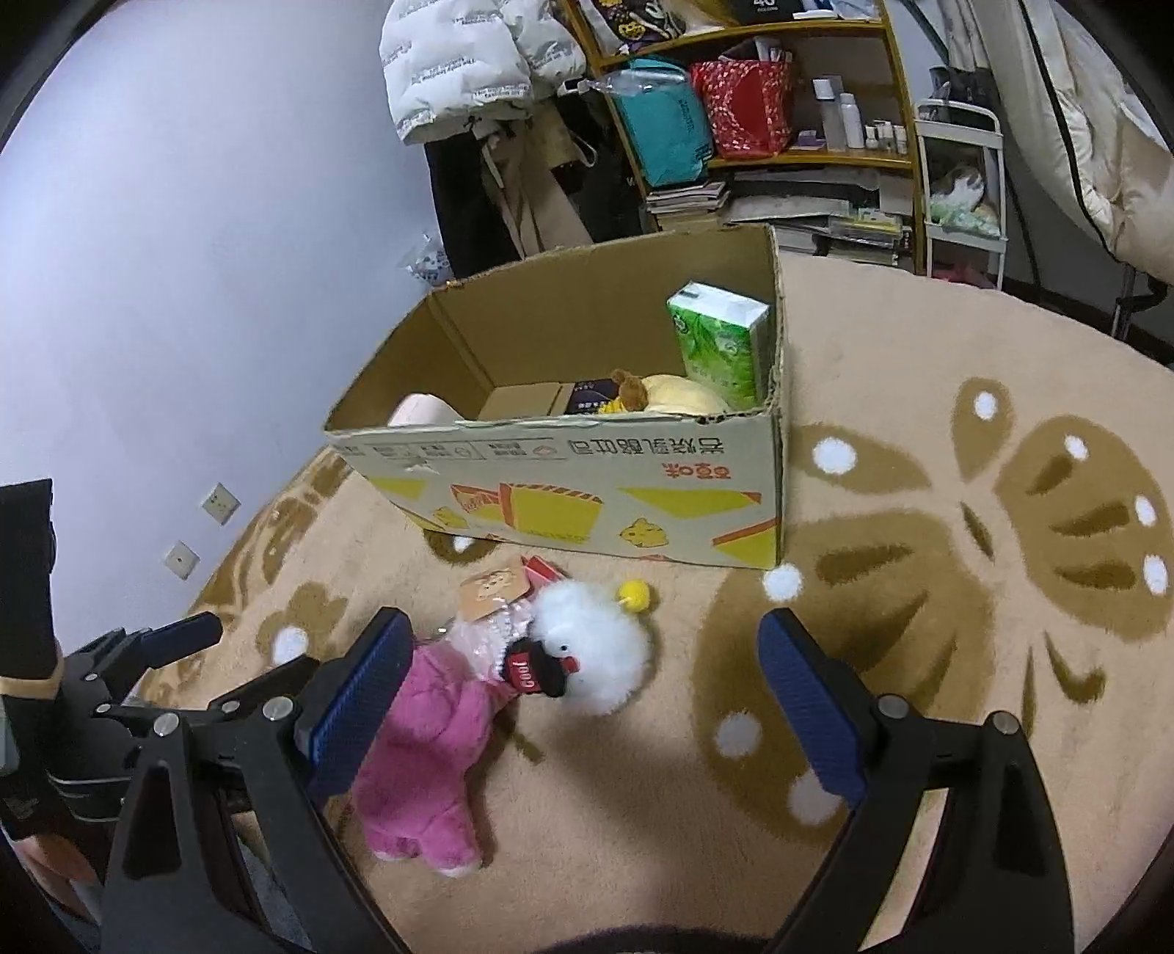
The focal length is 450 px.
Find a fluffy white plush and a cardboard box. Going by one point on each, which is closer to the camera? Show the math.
Fluffy white plush: at (580, 621), depth ≈ 18.3 cm
Cardboard box: at (499, 343), depth ≈ 33.0 cm
Compare the depths: 18.3 < 33.0
Answer: fluffy white plush
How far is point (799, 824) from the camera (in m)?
0.130
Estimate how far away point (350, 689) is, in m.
0.075
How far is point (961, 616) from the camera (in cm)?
15.1
